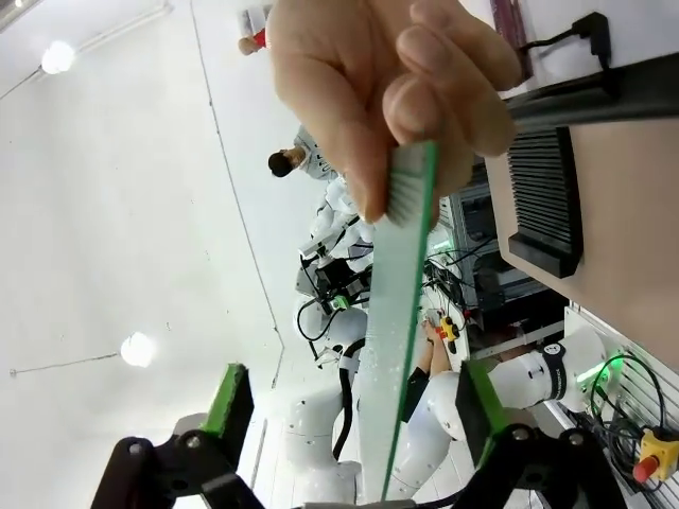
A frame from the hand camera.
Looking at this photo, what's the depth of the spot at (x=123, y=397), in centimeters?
About 412.6 centimeters
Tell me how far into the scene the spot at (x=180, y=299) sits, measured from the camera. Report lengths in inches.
About 177.7 inches
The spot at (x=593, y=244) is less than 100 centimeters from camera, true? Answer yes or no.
Yes
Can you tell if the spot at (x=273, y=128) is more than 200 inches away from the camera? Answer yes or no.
No
